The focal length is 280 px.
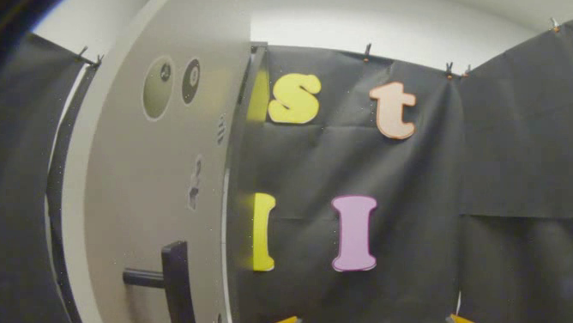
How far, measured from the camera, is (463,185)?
3.099 ft

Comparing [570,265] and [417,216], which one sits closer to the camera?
[570,265]

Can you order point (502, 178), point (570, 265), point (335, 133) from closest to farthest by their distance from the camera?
point (570, 265)
point (502, 178)
point (335, 133)

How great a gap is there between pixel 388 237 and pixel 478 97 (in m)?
0.769

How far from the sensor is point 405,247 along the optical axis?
3.066 ft

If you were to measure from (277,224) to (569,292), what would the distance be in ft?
3.284

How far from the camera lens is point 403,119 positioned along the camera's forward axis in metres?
1.058

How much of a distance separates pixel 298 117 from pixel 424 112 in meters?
0.512

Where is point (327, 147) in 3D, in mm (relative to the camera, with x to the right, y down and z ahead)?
(149, -61, 1048)

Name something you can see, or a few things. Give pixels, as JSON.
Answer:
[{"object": "dark bar handle", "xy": [178, 300]}, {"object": "shoe cabinet", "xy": [157, 184]}]

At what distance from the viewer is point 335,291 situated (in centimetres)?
91.9

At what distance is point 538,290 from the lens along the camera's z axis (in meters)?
0.489

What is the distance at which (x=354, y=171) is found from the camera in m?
1.025

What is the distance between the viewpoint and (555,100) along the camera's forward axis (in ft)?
1.795

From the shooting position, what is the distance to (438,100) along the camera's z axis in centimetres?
106.2

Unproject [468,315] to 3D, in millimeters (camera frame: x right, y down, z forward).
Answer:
(668, 660, 742)

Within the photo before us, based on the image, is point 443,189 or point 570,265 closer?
point 570,265

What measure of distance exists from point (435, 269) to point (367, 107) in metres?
0.786
